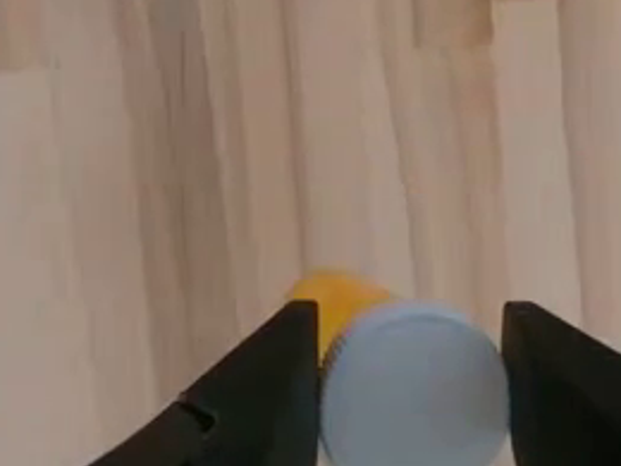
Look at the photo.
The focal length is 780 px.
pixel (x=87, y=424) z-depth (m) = 0.254
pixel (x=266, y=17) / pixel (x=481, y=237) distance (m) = 0.099
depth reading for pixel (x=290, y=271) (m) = 0.254
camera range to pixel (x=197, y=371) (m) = 0.256
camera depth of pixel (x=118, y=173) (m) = 0.243
